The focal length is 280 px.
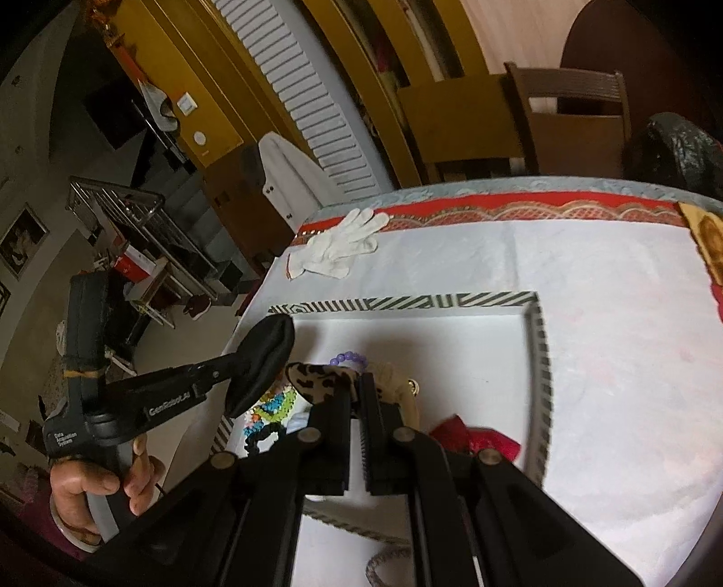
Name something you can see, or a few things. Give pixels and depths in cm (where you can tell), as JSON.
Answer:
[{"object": "leopard-print bow scrunchie", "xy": [316, 377]}, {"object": "tray", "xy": [538, 343], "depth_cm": 20.3}, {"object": "red bow", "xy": [479, 440], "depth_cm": 18.5}, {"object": "black scrunchie", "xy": [265, 440]}, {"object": "braided bracelet", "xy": [384, 565]}]

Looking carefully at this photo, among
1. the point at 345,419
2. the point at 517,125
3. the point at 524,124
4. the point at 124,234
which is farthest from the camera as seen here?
the point at 124,234

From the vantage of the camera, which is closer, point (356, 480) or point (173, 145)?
point (356, 480)

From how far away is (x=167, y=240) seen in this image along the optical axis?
6.536ft

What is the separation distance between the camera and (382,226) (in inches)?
16.96

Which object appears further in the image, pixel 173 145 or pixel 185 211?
pixel 173 145

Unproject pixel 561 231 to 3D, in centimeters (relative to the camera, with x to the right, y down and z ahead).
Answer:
(28.0, -10.2, 27.6)

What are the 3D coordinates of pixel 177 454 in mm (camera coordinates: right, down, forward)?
(-274, 232, 334)

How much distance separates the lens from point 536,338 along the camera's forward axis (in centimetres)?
20.9

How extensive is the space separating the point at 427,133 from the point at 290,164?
45.6cm

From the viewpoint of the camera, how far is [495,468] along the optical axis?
60 mm

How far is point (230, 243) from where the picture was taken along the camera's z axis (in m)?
2.305

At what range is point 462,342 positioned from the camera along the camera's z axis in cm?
26.0

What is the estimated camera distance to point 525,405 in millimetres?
195

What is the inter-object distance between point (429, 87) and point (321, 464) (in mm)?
892

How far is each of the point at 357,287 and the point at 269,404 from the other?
0.191 meters

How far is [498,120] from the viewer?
0.568m

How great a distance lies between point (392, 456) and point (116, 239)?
328.0 cm
